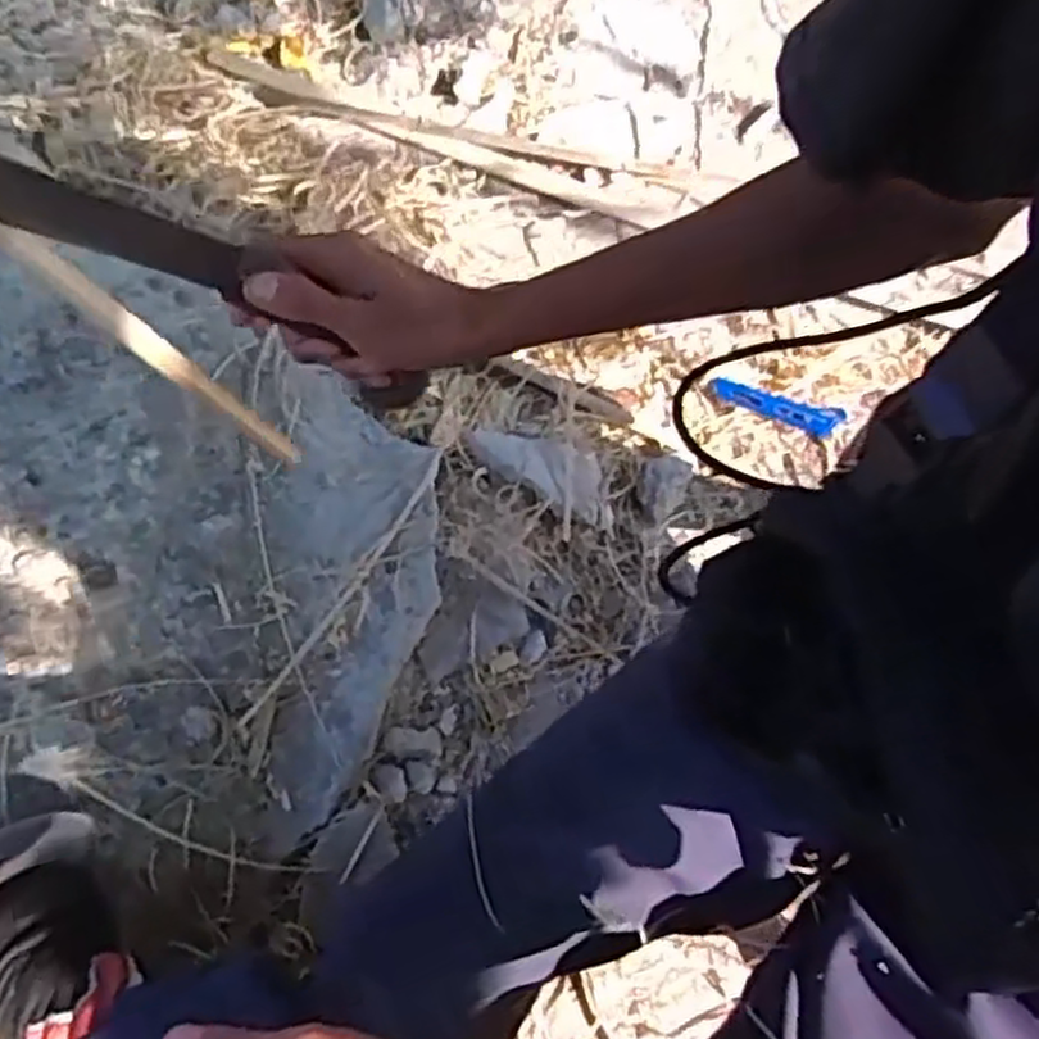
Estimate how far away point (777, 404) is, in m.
1.001
